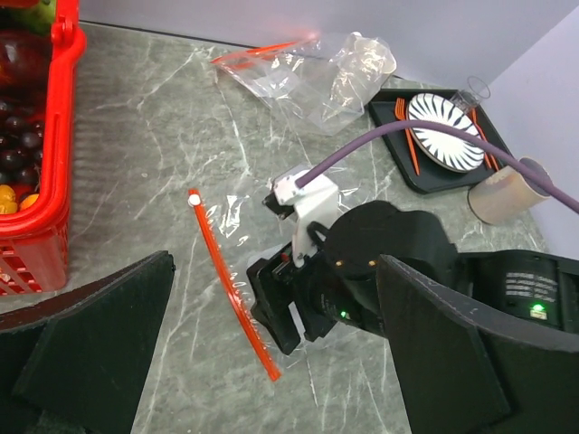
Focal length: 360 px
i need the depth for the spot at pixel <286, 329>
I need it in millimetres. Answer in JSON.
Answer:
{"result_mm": 331}
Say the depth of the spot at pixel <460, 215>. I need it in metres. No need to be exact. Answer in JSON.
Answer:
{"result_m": 0.67}
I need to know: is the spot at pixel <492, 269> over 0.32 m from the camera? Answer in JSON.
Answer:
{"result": false}
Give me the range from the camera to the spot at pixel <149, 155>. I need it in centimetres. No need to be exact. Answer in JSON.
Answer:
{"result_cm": 49}
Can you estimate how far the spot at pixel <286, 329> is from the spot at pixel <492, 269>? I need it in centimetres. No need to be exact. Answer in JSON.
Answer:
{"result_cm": 18}
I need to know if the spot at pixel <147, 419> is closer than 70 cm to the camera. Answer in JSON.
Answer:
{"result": true}
